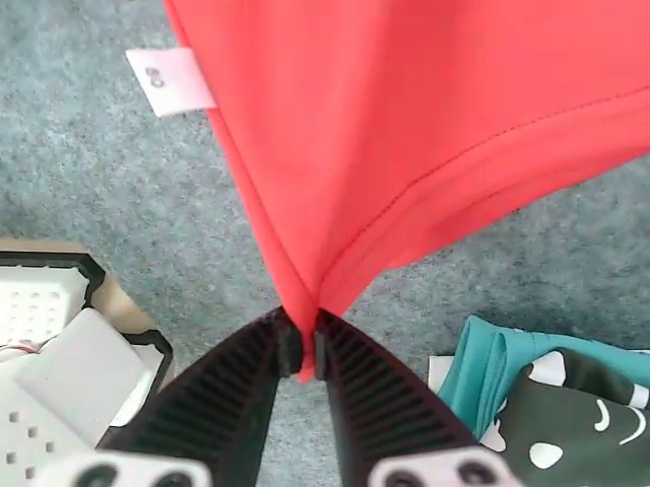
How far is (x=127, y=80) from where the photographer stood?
0.176 m

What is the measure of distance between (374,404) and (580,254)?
0.133 metres

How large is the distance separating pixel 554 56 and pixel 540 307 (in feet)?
0.348

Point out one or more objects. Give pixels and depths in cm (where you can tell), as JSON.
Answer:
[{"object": "teal shirt", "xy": [488, 376], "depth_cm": 18.1}, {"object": "small white label", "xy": [168, 80]}]

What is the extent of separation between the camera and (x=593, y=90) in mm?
147

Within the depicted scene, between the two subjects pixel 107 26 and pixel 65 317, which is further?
pixel 65 317

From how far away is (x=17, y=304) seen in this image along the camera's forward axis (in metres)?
0.218

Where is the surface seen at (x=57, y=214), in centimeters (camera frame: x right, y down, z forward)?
(-12.8, -1.4, 21.2)

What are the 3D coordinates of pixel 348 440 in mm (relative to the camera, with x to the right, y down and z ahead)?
(3, 36, 85)

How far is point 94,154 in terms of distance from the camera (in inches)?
7.62

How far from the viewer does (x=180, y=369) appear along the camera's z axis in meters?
0.250

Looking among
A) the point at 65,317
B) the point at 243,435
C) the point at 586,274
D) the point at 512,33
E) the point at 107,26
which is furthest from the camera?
the point at 65,317

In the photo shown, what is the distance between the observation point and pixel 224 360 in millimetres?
104

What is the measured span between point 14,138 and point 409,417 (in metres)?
0.201

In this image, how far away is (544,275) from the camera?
0.193m

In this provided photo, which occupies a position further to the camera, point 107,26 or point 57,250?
point 57,250

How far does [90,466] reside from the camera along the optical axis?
70 millimetres

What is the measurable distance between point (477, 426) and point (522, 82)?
5.13 inches
